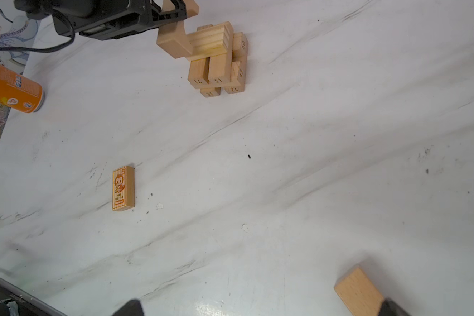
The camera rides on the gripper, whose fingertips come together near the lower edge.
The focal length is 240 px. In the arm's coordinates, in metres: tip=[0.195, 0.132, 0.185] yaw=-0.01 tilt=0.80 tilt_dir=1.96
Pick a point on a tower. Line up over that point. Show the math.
Tower: pixel (221, 61)
Where the gripper would land: (318, 270)
Gap right in the picture: about -0.097 m
Gap up in the picture: about 0.231 m
Picture right, in the arm's axes = (cos(yaw), sin(yaw)) = (cos(-0.01), sin(-0.01)) = (1.000, -0.010)
Picture up, in the arm's axes = (-sin(yaw), cos(yaw)) = (0.010, 1.000)
Move = gap right * picture right + gap up * picture up = -0.097 * (1.000, -0.010) + 0.231 * (0.010, 1.000) = (-0.095, 0.232) m
Goal = tip + move = (0.195, 0.132) + (-0.095, 0.232) = (0.100, 0.364) m
Length of the move = sqrt((-0.095)^2 + 0.232^2) = 0.251 m
Lined up to begin with (within 0.02 m)? 0.251 >= 0.02, so no
